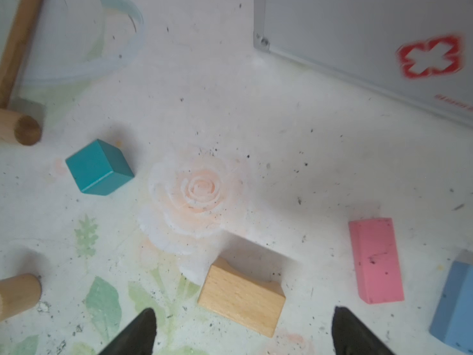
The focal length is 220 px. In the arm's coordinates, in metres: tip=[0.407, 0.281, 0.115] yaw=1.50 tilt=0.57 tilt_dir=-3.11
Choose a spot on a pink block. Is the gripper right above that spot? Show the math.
Pink block: at (374, 241)
Where the gripper would land: (248, 280)
Error right in the picture: about 0.099 m
Error up in the picture: about 0.026 m
Picture right, in the arm's axes = (cos(yaw), sin(yaw)) = (cos(1.50), sin(1.50)) = (0.071, 0.997)
Picture up, in the arm's axes = (-sin(yaw), cos(yaw)) = (-0.997, 0.071)
Move = error right * picture right + error up * picture up = 0.099 * (0.071, 0.997) + 0.026 * (-0.997, 0.071) = (-0.019, 0.101) m
Target = tip + move = (0.407, 0.281) + (-0.019, 0.101) = (0.388, 0.382) m
Length of the move = sqrt((-0.019)^2 + 0.101^2) = 0.103 m
Lined up (within 0.02 m)? 0.103 >= 0.02, so no
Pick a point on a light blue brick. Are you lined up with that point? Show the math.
Light blue brick: at (470, 300)
Where the gripper would land: (248, 280)
Error right in the picture: about 0.171 m
Error up in the picture: about -0.016 m
Picture right, in the arm's axes = (cos(yaw), sin(yaw)) = (cos(1.50), sin(1.50)) = (0.071, 0.997)
Picture up, in the arm's axes = (-sin(yaw), cos(yaw)) = (-0.997, 0.071)
Move = error right * picture right + error up * picture up = 0.171 * (0.071, 0.997) + (-0.016) * (-0.997, 0.071) = (0.028, 0.169) m
Target = tip + move = (0.407, 0.281) + (0.028, 0.169) = (0.435, 0.450) m
Length of the move = sqrt(0.028^2 + 0.169^2) = 0.171 m
Lined up (within 0.02 m)? 0.171 >= 0.02, so no
